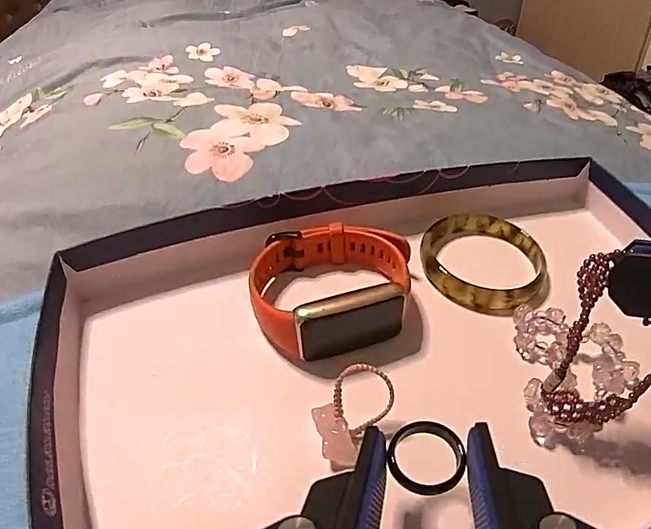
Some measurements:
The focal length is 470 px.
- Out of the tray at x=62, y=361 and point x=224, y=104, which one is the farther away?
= point x=224, y=104
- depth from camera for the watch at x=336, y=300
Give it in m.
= 0.168
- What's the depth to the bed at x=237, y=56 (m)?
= 0.742
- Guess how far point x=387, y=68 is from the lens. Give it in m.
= 0.768
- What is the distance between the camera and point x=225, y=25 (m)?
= 0.943
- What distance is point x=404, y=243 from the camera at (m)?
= 0.205
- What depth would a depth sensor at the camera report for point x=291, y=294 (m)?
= 0.207
